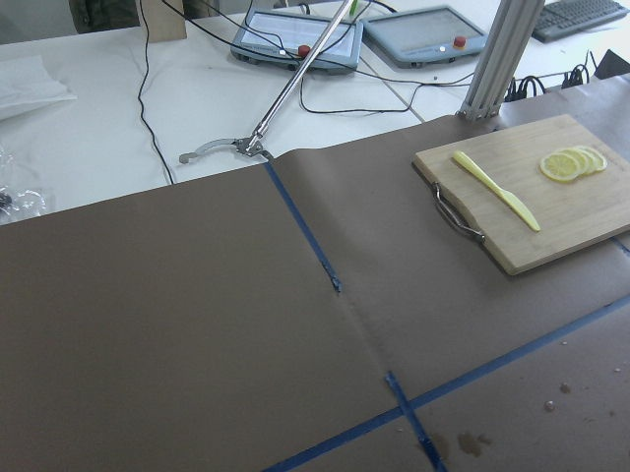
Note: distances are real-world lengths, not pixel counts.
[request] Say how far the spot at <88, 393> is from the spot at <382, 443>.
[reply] ~290 millimetres
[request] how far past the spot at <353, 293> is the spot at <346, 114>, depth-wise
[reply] ~414 millimetres
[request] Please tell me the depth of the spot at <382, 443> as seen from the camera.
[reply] ~439 millimetres
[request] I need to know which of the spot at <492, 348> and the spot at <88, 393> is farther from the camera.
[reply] The spot at <492, 348>
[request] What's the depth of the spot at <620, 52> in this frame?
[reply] ~1106 millimetres
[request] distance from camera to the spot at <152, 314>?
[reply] ~509 millimetres
